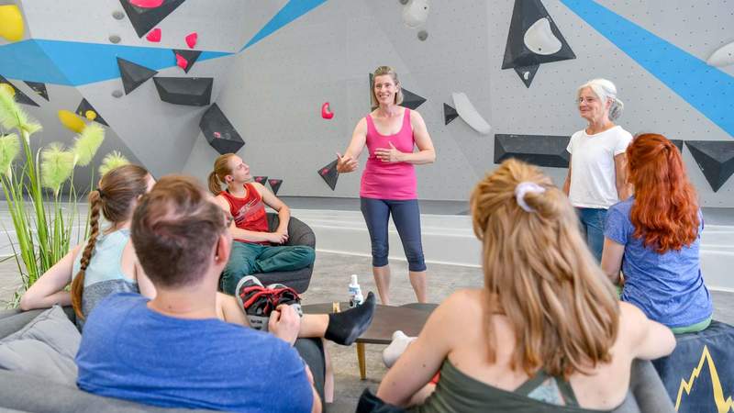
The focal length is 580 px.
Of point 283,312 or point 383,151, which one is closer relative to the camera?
point 283,312

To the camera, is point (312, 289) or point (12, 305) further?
point (312, 289)

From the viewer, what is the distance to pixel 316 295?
390 centimetres

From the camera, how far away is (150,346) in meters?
1.13

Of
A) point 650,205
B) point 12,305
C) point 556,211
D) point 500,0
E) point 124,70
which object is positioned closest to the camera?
point 556,211

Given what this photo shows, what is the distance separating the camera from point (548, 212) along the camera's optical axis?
1045 millimetres

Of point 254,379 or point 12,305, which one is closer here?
point 254,379

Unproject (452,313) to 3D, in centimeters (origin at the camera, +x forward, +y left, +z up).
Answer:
(110, -16, -20)

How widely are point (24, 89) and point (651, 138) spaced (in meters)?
8.23

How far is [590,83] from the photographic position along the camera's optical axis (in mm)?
2936

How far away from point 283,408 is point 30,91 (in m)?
8.18

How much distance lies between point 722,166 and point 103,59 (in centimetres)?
712

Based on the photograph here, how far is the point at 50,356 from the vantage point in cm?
156

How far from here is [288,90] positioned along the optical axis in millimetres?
8016

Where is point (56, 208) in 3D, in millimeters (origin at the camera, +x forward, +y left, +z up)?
(2559, 1367, -10)

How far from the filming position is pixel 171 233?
43.5 inches

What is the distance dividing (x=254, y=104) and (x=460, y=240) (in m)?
4.30

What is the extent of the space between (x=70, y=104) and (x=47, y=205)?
5470 mm

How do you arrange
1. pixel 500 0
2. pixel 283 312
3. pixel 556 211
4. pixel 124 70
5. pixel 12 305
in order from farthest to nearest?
pixel 124 70
pixel 500 0
pixel 12 305
pixel 283 312
pixel 556 211

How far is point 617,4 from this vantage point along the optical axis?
5.67 m

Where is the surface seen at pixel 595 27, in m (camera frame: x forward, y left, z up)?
(5.78, -2.28, 1.78)

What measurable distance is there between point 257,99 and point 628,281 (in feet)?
22.8

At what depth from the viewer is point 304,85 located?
788 centimetres
